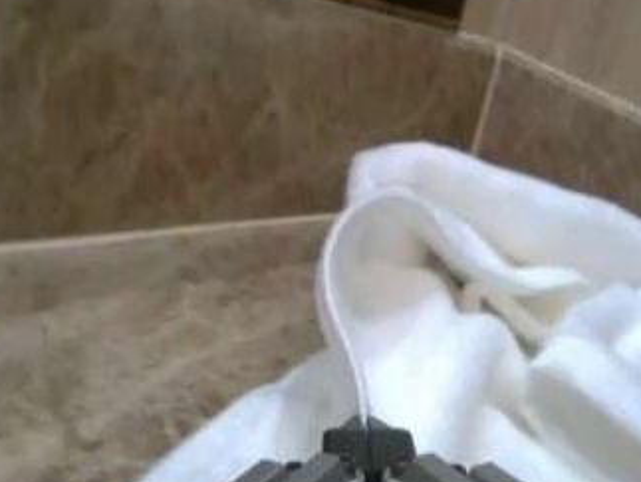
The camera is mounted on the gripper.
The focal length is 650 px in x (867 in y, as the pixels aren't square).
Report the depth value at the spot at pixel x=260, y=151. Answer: I'd estimate 412 millimeters.
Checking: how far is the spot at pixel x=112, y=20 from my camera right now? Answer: Roughly 324 millimeters from the viewpoint.
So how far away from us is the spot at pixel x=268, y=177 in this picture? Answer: That's 422 millimeters.
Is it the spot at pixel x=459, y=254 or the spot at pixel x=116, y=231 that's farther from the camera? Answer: The farther one is the spot at pixel x=116, y=231.
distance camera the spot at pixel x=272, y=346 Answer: 334 millimeters or so.
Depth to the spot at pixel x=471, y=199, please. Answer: Estimated at 347 millimeters.
